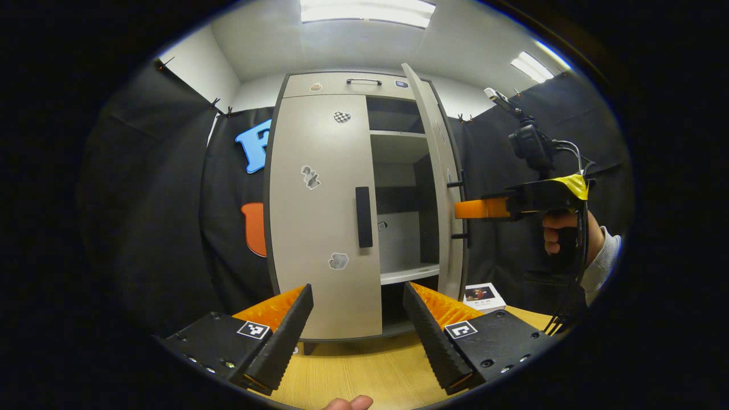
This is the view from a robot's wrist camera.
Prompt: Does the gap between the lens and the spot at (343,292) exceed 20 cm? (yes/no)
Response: Yes.

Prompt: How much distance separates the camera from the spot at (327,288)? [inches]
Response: Estimated at 14.7 in.

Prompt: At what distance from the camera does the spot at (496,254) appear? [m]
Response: 1.005 m.

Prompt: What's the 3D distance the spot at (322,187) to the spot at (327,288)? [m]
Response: Estimated: 0.261 m.

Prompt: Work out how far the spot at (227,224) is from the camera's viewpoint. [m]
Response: The depth is 0.711 m.

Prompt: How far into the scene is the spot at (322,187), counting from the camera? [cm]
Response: It's about 39.2 cm away.

